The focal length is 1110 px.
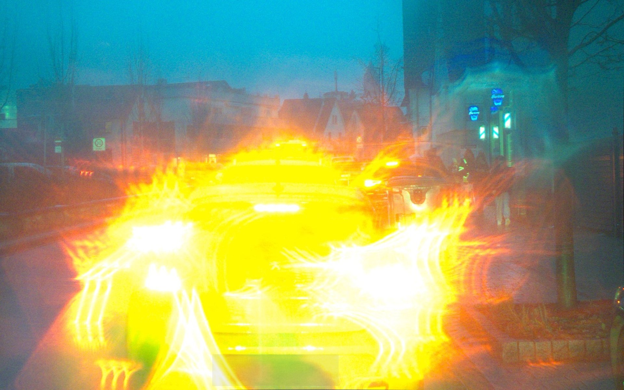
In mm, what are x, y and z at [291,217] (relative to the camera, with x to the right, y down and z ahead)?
(-108, 155, 6434)

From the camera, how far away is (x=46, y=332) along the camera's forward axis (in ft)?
34.2

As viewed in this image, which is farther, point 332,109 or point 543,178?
point 543,178

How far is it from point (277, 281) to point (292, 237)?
0.34 m

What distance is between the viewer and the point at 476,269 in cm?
1628

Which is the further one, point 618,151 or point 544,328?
point 618,151

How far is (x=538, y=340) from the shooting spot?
8.77 metres

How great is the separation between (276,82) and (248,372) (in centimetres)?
154

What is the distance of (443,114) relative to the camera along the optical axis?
62.2 m

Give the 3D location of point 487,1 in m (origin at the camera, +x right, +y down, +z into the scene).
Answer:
(1.53, -1.62, 9.56)

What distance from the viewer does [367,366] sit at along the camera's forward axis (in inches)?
233

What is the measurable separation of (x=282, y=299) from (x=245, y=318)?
22 centimetres

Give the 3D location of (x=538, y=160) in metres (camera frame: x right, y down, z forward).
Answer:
(5.90, -0.78, 28.77)

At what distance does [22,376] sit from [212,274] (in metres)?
2.93

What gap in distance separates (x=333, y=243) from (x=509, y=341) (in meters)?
3.54

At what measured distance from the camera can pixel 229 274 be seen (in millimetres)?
5966

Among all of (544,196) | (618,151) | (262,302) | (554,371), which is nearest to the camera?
(262,302)

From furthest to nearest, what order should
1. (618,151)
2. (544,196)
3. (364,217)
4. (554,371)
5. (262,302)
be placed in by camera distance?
1. (544,196)
2. (618,151)
3. (554,371)
4. (364,217)
5. (262,302)

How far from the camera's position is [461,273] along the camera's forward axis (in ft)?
53.5

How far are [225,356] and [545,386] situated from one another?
287 centimetres

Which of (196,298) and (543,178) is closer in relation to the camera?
(196,298)

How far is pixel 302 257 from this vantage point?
6.01 meters

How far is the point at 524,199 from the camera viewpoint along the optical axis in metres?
26.3
